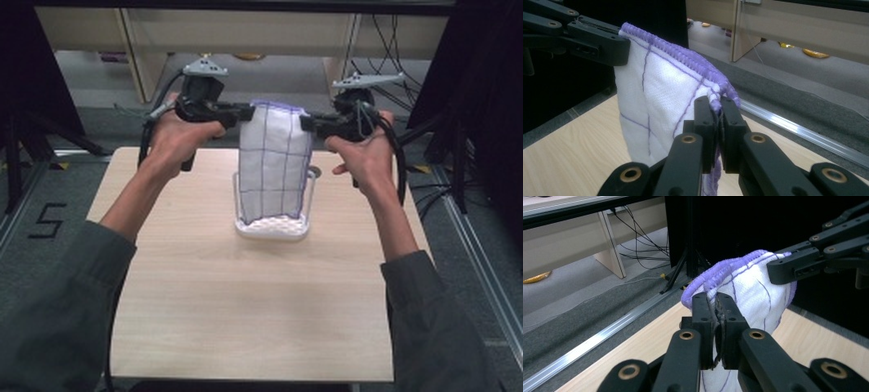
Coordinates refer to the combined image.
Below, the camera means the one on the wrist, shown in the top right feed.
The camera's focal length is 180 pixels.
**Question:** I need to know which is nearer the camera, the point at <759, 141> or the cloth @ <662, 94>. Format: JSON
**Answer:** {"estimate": "point at <759, 141>"}

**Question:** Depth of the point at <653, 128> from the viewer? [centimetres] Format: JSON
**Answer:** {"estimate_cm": 15.4}

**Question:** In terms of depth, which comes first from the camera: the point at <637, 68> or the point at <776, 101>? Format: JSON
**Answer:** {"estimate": "point at <637, 68>"}

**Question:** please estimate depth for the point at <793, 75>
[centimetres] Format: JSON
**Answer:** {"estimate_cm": 161.5}

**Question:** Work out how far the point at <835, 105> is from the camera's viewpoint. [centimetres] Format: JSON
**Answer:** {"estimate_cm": 132.0}

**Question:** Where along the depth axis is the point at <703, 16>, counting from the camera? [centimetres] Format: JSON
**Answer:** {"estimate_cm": 176.6}

